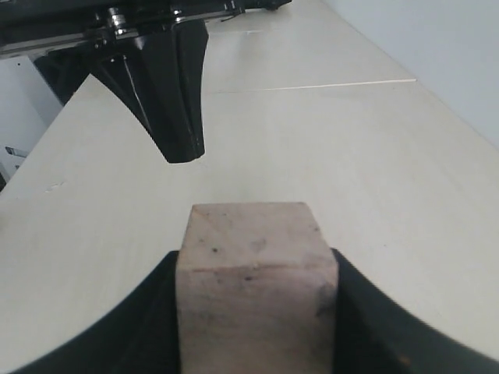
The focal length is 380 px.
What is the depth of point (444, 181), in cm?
50.0
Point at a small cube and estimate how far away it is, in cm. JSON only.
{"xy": [256, 292], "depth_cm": 8.7}
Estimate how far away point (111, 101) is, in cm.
75.9
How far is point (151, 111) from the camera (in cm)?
21.6
